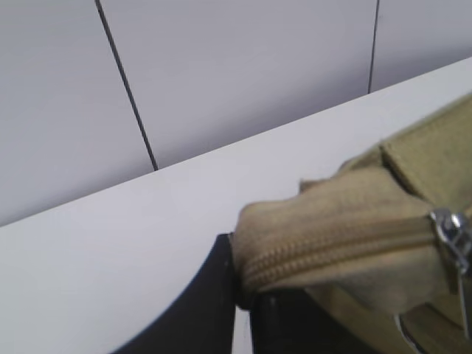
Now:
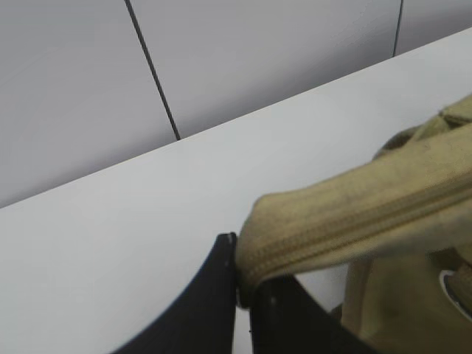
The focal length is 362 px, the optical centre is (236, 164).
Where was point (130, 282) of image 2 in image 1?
[96, 319]
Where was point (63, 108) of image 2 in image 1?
[35, 135]
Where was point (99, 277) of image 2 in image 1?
[62, 314]
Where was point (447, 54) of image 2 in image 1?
[421, 89]
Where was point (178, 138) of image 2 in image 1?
[155, 168]
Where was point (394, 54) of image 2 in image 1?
[370, 91]
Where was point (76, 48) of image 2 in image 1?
[52, 74]
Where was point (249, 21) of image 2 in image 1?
[229, 53]
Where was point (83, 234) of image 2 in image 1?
[48, 268]
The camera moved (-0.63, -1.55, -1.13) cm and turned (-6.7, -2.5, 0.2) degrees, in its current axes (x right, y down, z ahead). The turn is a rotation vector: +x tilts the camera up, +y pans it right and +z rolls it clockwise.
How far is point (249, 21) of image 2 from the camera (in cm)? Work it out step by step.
Match in image 1: (229, 53)
Lens distortion: small
Corrected for the turn = (229, 53) rotated by (6.7, 2.5, -0.2) degrees = (244, 5)
Shift in y = 5 - 21 = -16 px
Pixels from centre = 5 - 164 = -159 px
Depth = (focal length * move down - pixels from centre * move ahead) / shift = (362 * (-1.55) - (-159) * (-1.13)) / (-16) = (-561.1 - 179.67) / (-16) = -740.77 / (-16) = 46.3 cm
